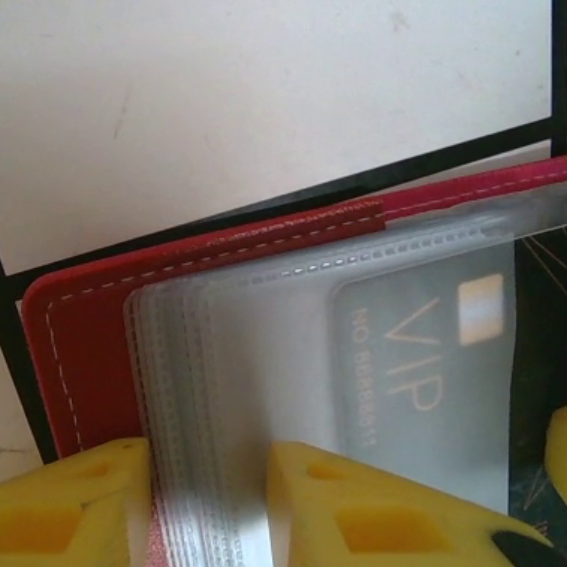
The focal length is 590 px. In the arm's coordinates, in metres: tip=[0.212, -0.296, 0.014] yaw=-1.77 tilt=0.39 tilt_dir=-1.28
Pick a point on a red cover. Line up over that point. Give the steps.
Red cover: at (92, 352)
Spot straight below the gripper: (209, 467)
Gap right in the picture ~ -0.018 m
Gap up in the picture ~ 0.022 m
Picture right, in the arm's axes = (cos(yaw), sin(yaw)) = (cos(-1.77), sin(-1.77)) = (-0.198, -0.980)
Picture up, in the arm's axes = (-sin(yaw), cos(yaw)) = (0.980, -0.198)
Move = gap right * picture right + gap up * picture up = -0.018 * (-0.198, -0.980) + 0.022 * (0.980, -0.198) = (0.025, 0.013) m
New position = tip + move = (0.212, -0.296) + (0.025, 0.013) = (0.237, -0.283) m
Distance to move = sqrt(0.025**2 + 0.013**2) = 0.028 m
Lined up to begin with (within 0.02 m)? 0.028 >= 0.02, so no
